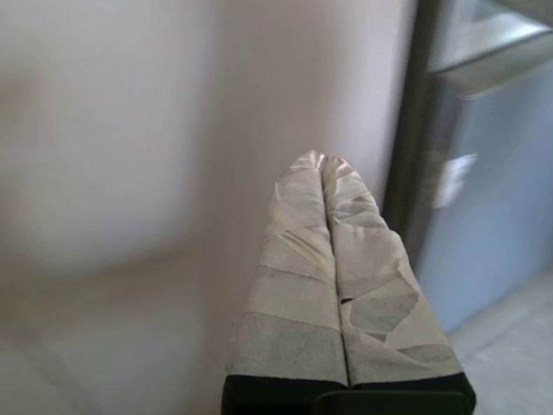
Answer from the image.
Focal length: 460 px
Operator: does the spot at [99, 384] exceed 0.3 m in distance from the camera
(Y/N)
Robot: Y
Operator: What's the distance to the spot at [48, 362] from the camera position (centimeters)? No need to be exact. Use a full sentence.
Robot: From the lens, the spot at [48, 362] is about 57 cm away.
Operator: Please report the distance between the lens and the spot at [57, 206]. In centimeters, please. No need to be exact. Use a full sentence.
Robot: The camera is separated from the spot at [57, 206] by 43 cm.
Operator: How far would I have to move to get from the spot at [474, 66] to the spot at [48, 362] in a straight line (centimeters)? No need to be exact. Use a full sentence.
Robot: In the real scene, the spot at [474, 66] and the spot at [48, 362] are separated by 64 cm, point to point.
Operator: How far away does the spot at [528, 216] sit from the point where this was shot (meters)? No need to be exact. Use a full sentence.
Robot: The spot at [528, 216] is at a depth of 0.90 m.
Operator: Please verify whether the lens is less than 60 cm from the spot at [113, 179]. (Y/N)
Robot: Y
